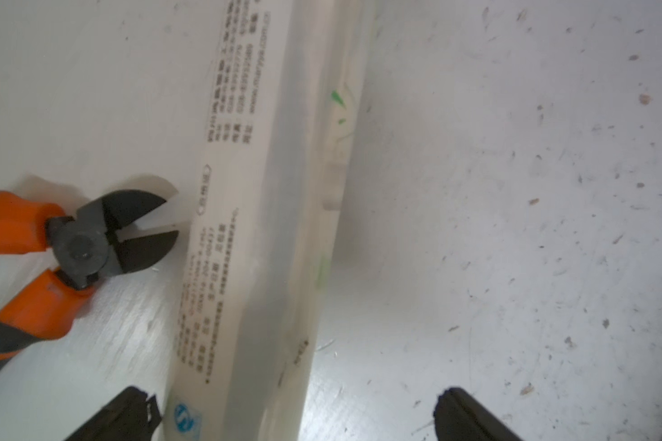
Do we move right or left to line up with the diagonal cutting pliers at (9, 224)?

left

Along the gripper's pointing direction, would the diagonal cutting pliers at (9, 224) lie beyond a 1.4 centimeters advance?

yes

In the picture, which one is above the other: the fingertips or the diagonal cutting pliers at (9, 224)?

the diagonal cutting pliers at (9, 224)

